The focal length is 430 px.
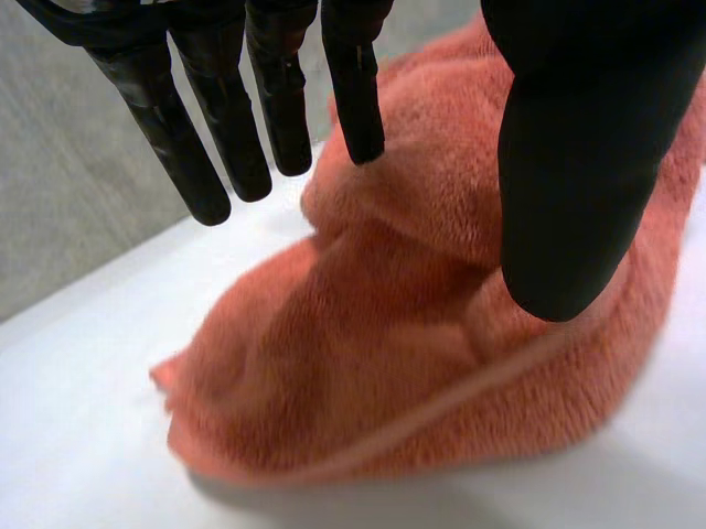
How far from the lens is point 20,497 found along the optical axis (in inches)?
7.55

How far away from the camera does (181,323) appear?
11.36 inches

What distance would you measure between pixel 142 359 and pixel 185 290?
0.289 ft

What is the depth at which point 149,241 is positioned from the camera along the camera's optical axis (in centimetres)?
59.8

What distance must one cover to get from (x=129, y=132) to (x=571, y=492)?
64.6 centimetres

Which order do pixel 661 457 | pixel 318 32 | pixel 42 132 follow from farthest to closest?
pixel 318 32 > pixel 42 132 > pixel 661 457

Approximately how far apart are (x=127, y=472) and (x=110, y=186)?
0.507 m

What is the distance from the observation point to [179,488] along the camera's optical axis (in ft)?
0.527

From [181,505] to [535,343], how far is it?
0.135 meters

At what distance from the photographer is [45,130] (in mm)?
532

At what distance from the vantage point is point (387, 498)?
134 mm

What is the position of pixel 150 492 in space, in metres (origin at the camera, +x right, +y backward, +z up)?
(-0.078, -0.164, -0.086)

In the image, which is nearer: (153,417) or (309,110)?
(153,417)

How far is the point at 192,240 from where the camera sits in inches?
19.12

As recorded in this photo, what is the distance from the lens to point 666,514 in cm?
10.5

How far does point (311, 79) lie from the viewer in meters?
0.745

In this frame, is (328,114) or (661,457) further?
(328,114)

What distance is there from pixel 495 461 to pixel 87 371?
263 millimetres

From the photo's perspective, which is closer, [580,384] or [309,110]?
[580,384]

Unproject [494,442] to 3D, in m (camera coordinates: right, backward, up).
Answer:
(0.044, -0.135, -0.055)

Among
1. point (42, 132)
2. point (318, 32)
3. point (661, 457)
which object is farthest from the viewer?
point (318, 32)

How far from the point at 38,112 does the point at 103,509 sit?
54.3 cm

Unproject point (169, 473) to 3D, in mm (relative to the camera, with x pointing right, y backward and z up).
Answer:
(-73, -169, -81)
